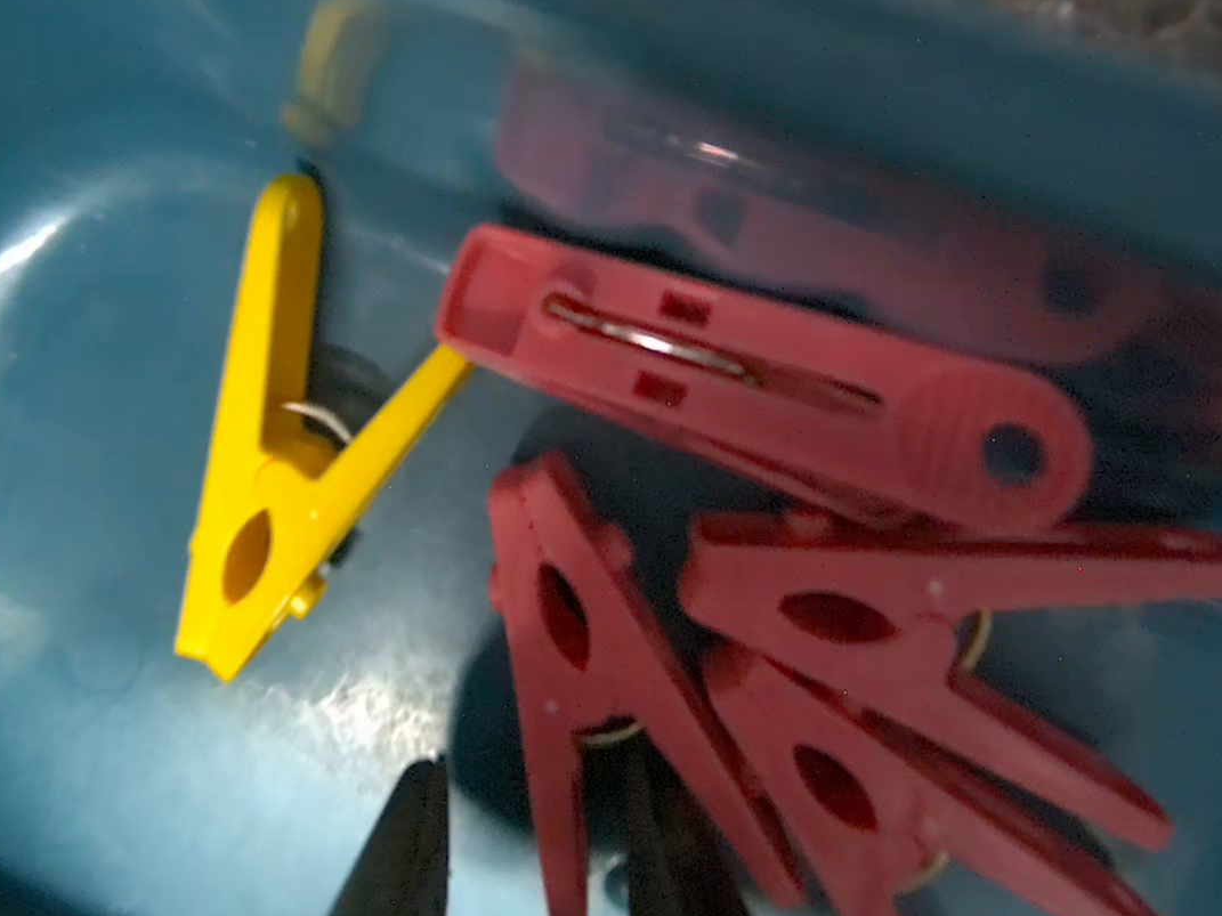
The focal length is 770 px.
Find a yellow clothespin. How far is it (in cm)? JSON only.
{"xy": [290, 492], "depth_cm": 8.9}
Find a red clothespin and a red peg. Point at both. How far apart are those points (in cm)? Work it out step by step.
Red clothespin: at (891, 430), depth ~ 6.4 cm
Red peg: at (883, 805), depth ~ 8.3 cm
Difference in the image plane ~ 4.1 cm
Depth difference = 8.3 - 6.4 = 1.9 cm
Total distance = sqrt(difference in the image plane**2 + depth difference**2) = sqrt(4.1**2 + 1.9**2) = 4.5 cm
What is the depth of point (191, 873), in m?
0.11
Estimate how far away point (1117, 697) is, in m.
0.09
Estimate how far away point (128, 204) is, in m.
0.10
